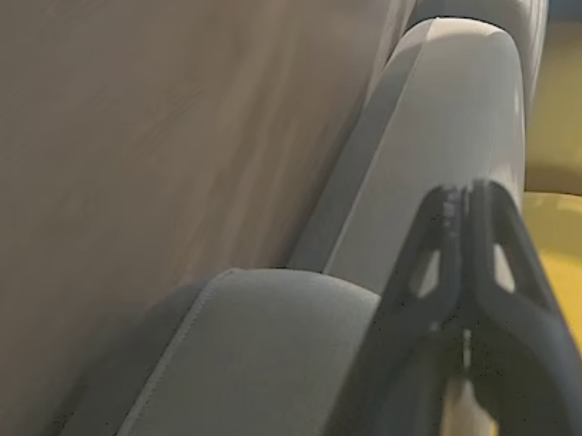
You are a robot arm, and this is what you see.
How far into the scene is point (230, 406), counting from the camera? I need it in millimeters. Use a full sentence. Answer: Looking through the camera, point (230, 406) is about 701 mm away.
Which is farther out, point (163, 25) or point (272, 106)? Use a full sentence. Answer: Comparing point (163, 25) with point (272, 106), the object at greater depth is point (272, 106).
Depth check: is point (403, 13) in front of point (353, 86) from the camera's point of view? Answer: no
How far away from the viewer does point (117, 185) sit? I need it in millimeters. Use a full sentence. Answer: Point (117, 185) has a depth from the camera of 860 mm.
